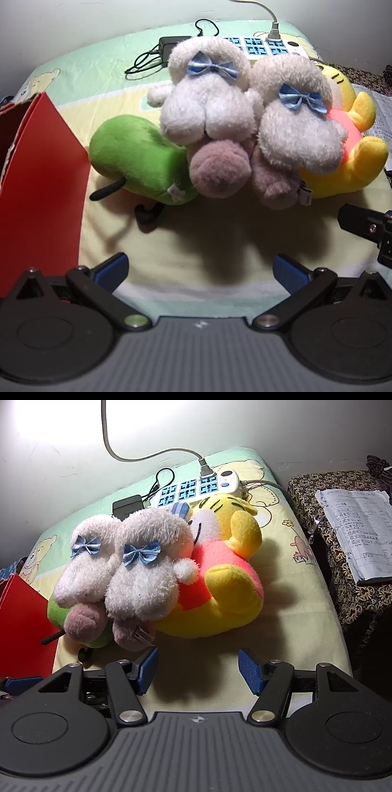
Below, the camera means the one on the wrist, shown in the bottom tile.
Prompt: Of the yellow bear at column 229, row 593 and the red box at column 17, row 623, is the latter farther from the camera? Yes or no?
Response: Yes.

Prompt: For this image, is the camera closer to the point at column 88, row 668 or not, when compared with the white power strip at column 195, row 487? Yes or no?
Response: Yes.

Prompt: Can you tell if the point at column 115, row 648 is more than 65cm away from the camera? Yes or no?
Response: No.

